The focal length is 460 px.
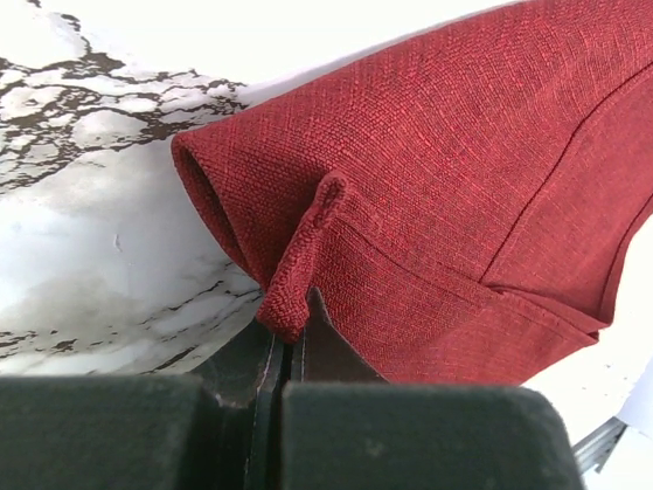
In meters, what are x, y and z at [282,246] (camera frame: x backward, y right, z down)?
(-0.126, -0.012, 0.000)

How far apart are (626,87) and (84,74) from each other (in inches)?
8.77

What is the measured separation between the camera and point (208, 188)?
113mm

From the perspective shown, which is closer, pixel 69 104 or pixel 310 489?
pixel 310 489

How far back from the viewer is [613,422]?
24.60 inches

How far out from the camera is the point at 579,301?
0.979ft

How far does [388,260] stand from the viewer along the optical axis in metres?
0.167

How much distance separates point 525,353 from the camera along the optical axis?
278 mm

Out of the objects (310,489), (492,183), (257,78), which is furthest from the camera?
(492,183)

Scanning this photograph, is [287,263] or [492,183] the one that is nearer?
[287,263]

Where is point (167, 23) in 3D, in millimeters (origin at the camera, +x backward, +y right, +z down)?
(-97, -34, -48)

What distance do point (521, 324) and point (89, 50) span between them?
0.243 metres

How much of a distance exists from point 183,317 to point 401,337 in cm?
9.6

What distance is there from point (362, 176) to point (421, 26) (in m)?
0.048

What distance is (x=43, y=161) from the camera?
0.095 m

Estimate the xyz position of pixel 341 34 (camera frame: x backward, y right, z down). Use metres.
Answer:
(-0.122, 0.004, -0.057)

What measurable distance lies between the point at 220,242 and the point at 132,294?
27 mm

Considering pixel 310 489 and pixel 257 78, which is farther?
pixel 257 78

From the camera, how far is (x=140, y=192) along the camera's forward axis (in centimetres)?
11.0

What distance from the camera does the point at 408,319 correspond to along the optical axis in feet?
0.624

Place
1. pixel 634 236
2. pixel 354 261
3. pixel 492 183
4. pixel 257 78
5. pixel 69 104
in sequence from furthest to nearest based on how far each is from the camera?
pixel 634 236
pixel 492 183
pixel 354 261
pixel 257 78
pixel 69 104

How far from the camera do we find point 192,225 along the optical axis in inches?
4.83
